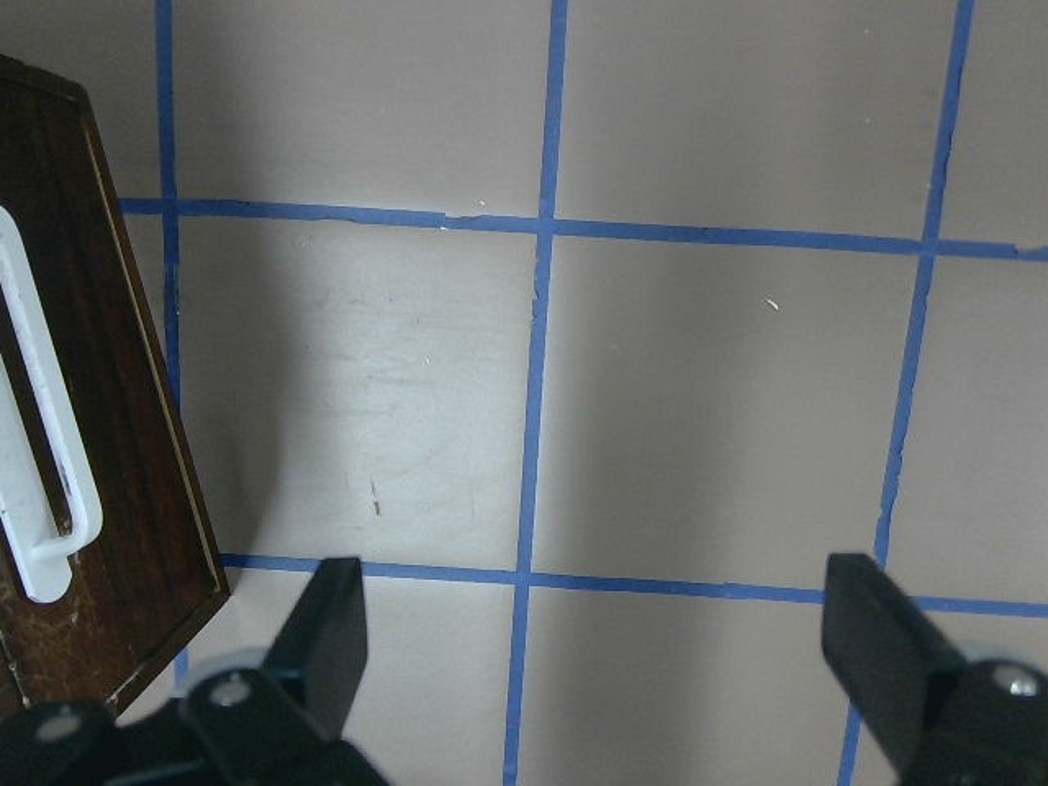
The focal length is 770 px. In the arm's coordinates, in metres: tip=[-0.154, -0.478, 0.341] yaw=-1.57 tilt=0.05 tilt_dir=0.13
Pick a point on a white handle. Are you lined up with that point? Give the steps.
White handle: pixel (41, 549)
Spot straight below the gripper: (570, 367)
Error right in the image ≈ -0.240 m
Error up in the image ≈ -0.058 m
Image right, in the arm's axes = (cos(yaw), sin(yaw)) = (cos(-1.57), sin(-1.57)) = (0.001, -1.000)
Image up, in the arm's axes = (-sin(yaw), cos(yaw)) = (1.000, 0.001)
Move = error right × image right + error up × image up = -0.240 × (0.001, -1.000) + (-0.058) × (1.000, 0.001) = (-0.058, 0.240) m
Goal = tip + move = (-0.154, -0.478) + (-0.058, 0.240) = (-0.212, -0.238) m
Distance to move = √((-0.058)² + 0.240²) = 0.247 m
Lined up (within 0.02 m)? 0.247 ≥ 0.02, so no
